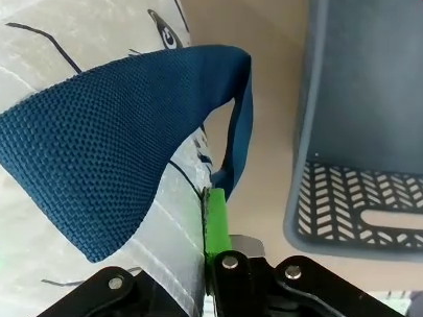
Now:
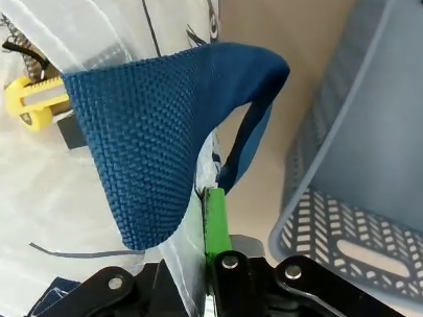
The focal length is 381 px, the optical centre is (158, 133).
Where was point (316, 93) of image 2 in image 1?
[301, 71]
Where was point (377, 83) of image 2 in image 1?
[359, 43]
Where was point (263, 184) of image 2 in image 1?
[276, 174]
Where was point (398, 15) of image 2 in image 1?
out of view
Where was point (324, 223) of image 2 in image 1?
[344, 198]
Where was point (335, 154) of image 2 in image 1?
[339, 126]
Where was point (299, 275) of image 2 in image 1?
on the gripper
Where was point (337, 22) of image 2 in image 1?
out of view
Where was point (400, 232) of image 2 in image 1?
out of view
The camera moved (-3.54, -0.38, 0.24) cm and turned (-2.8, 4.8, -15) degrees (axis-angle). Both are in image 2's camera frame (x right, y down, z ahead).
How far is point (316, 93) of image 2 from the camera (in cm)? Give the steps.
In image 1: (301, 71)
Lens distortion: too large to triangulate
Depth ≈ 36.3 cm
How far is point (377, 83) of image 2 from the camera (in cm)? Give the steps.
In image 1: (359, 43)
Lens distortion: too large to triangulate
Depth ≈ 34.0 cm
